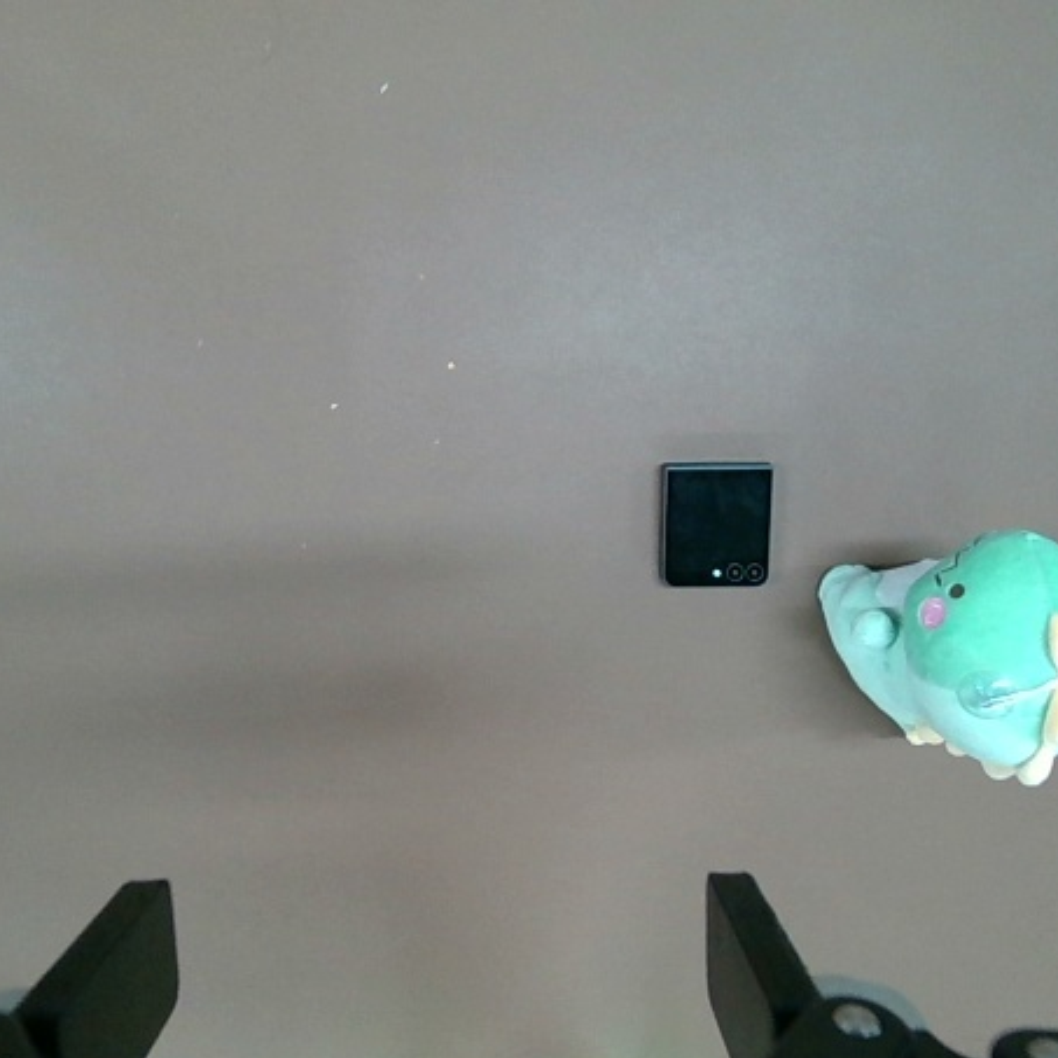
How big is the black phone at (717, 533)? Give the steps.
Physical span ≈ 8.3 cm
Edge pixels: (717, 463), (717, 585)
Span in pixels = 585 - 463 = 122 px
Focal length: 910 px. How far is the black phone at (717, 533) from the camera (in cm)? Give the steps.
Depth = focal length · physical span / span in pixels = 910 · 8.3 / 122 = 61.9 cm
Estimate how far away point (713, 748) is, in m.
0.644
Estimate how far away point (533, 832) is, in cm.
65.9
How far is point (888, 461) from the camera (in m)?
0.607
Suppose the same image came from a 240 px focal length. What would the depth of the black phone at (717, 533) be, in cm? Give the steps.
Depth = focal length · physical span / span in pixels = 240 · 8.3 / 122 = 16.3 cm
